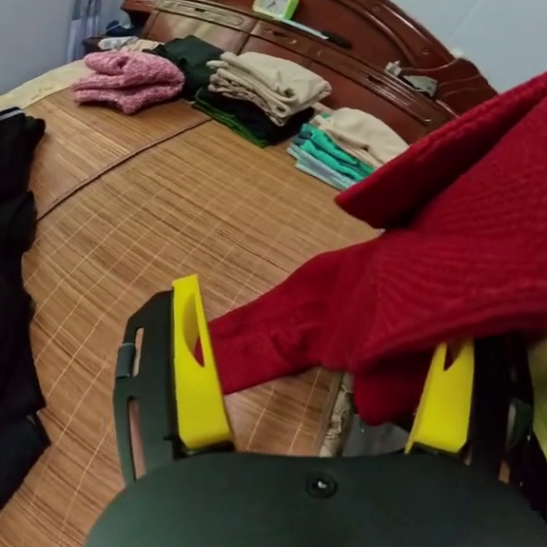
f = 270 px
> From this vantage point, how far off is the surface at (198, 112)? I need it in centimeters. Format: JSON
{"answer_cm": 97.0}
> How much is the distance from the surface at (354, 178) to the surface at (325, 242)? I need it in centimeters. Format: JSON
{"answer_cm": 31.1}
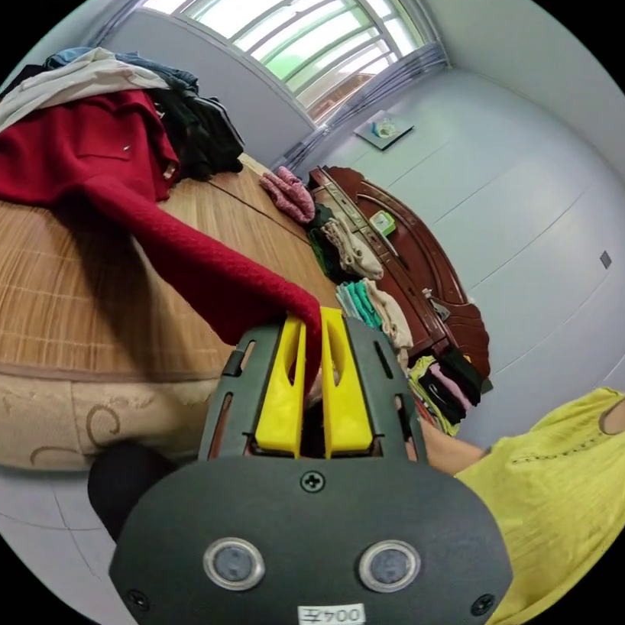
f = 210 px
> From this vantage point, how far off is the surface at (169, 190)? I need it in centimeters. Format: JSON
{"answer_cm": 52.7}
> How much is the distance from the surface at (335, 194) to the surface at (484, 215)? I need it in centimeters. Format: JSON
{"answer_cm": 150.0}
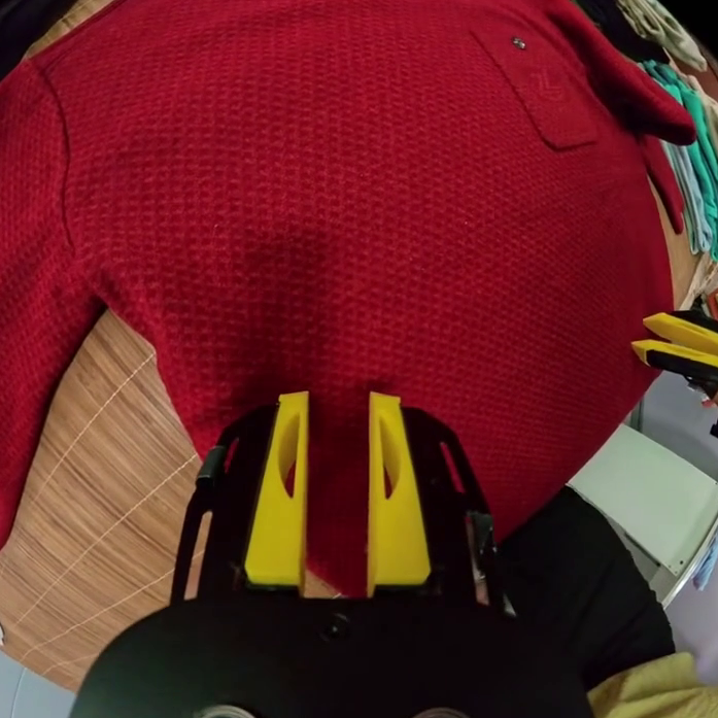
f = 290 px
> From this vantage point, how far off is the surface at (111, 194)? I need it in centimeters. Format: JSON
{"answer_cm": 14.3}
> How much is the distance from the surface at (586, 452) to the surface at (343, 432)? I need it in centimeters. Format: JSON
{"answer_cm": 37.7}
